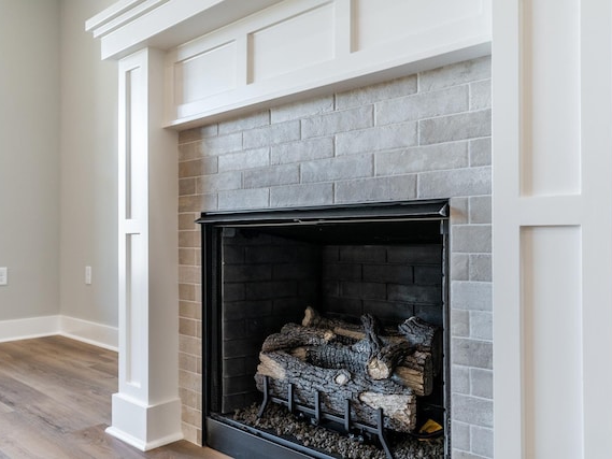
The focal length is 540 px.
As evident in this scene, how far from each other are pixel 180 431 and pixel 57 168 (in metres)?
2.63

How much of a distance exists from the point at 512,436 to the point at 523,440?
2 centimetres

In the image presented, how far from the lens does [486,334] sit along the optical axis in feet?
4.00

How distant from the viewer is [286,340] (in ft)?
6.56

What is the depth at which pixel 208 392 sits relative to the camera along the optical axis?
1975mm

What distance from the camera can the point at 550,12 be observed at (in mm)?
1070

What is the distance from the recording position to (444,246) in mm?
1309

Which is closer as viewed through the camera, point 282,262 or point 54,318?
point 282,262

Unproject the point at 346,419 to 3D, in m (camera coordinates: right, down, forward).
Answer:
(0.13, 0.59, 1.67)

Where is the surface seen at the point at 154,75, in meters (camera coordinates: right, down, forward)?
(-0.57, -0.58, 2.04)

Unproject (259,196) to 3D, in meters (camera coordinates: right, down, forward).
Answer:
(-0.15, -0.11, 1.78)

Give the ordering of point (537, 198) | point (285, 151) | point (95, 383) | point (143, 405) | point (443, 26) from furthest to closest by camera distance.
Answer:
point (95, 383) → point (143, 405) → point (285, 151) → point (443, 26) → point (537, 198)

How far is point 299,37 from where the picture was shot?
1601 mm

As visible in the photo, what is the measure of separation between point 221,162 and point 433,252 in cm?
81

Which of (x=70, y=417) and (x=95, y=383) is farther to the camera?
(x=95, y=383)

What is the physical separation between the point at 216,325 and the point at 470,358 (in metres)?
1.01

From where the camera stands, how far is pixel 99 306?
11.7ft

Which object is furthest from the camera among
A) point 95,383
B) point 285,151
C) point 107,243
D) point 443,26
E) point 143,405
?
point 107,243

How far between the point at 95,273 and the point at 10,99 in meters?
1.36

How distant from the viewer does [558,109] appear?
106cm

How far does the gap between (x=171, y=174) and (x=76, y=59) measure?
2279 millimetres

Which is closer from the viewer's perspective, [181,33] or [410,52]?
[410,52]

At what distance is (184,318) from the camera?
206 centimetres
